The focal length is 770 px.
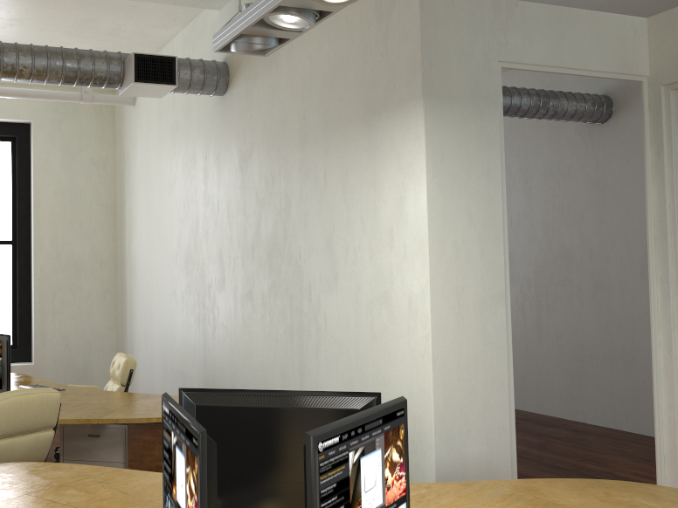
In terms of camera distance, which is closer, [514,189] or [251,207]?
[251,207]

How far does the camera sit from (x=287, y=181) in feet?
19.9

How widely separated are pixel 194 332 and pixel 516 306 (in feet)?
15.5

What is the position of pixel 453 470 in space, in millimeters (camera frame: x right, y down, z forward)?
(631, 1231, 4626)

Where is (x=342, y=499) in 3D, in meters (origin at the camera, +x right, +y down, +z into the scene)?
(0.00, 0.75, 2.41)

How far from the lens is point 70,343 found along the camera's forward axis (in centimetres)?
1013

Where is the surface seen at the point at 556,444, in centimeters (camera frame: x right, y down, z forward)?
(216, 195, 854)

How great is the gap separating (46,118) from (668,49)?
7619mm

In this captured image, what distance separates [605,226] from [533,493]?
249 inches

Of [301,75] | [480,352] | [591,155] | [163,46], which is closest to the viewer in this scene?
[480,352]

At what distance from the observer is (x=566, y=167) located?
395 inches

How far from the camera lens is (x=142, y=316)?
941 centimetres

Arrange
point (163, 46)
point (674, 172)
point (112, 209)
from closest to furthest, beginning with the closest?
point (674, 172) → point (163, 46) → point (112, 209)

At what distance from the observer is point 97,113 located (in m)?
10.5

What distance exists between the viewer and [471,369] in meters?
4.72

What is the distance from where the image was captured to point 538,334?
10420 millimetres

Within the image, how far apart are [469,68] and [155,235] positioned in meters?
5.13

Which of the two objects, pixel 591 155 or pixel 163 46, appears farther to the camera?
pixel 591 155

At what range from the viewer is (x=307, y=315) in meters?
5.81

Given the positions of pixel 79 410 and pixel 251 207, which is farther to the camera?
pixel 251 207

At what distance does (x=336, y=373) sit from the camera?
5.45m

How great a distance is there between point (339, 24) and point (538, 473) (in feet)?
14.2

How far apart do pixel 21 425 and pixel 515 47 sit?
3925mm
